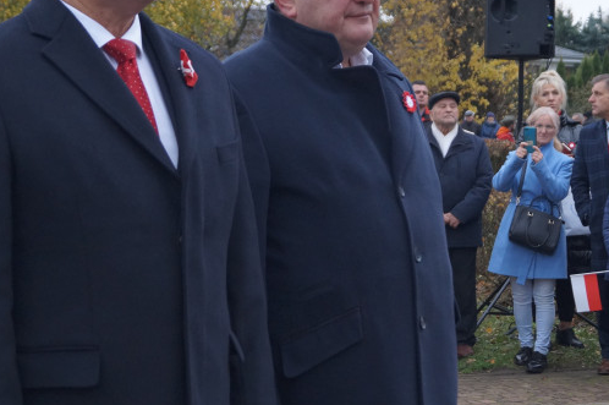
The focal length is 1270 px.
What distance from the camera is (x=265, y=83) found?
11.2 ft

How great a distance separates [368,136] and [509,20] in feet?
30.5

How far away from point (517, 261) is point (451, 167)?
1037 millimetres

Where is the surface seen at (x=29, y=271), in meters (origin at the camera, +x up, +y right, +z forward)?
(-0.13, -0.54, 2.47)

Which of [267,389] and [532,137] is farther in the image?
[532,137]

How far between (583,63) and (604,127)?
1140 inches

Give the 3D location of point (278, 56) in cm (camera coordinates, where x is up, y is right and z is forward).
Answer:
(40, -7, 346)

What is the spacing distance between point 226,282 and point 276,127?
609mm

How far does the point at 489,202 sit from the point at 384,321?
10.5 m

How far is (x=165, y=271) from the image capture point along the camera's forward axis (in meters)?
2.56

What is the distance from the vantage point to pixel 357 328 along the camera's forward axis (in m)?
3.22

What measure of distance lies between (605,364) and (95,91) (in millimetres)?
8382

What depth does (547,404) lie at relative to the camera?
29.3ft

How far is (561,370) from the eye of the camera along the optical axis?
1060cm

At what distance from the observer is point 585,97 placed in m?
33.1

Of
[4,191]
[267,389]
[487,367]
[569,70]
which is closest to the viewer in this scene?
[4,191]

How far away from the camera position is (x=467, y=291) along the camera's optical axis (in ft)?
36.1

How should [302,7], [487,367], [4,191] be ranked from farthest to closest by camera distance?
[487,367] > [302,7] > [4,191]

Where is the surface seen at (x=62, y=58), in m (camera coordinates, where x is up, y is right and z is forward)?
(0.30, -0.49, 2.57)

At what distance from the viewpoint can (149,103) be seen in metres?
2.70

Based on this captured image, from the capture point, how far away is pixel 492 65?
1065 inches

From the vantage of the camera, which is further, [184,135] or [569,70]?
[569,70]

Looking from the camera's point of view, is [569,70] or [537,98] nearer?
[537,98]
